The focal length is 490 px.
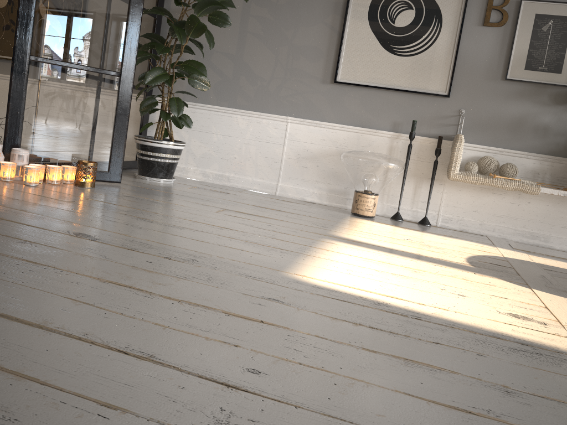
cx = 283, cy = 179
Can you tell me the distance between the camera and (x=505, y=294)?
184 cm

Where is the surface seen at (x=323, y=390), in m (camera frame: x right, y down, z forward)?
(0.08, 0.40, 0.93)

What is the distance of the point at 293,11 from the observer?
3.64 metres

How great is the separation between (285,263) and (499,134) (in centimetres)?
218

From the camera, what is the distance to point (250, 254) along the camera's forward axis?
6.04 ft

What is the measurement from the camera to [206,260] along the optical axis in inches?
65.8

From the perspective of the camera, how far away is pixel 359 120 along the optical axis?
354 centimetres

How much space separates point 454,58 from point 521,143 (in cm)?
72

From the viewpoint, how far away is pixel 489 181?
9.96 feet

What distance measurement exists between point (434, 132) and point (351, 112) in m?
0.60

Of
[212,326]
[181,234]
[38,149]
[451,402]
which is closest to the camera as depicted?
[451,402]

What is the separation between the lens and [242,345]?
1.06 metres

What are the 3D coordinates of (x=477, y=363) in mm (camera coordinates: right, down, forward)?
(458, 437, 1161)

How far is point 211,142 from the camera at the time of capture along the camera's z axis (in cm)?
385

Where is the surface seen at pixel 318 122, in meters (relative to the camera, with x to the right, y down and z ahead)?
(0.25, -0.42, 3.60)

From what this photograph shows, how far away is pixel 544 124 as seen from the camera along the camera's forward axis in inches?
127

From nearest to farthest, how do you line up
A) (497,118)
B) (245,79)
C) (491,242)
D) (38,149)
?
(38,149), (491,242), (497,118), (245,79)

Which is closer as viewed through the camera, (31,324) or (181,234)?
(31,324)

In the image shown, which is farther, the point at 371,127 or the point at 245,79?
the point at 245,79

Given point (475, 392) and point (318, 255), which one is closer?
point (475, 392)

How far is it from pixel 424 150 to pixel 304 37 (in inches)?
47.2

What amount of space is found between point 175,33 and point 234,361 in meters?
2.52

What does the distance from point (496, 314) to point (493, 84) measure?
2151mm
